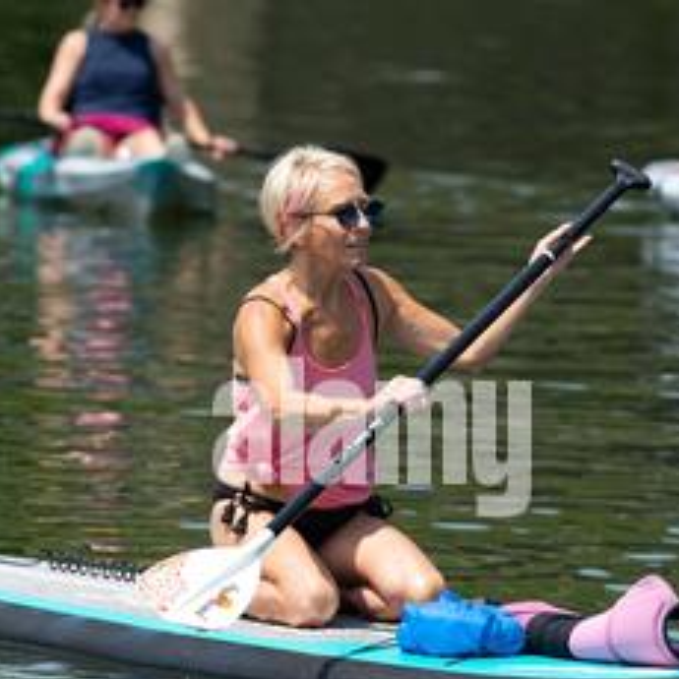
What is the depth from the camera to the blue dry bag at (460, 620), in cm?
1167.2
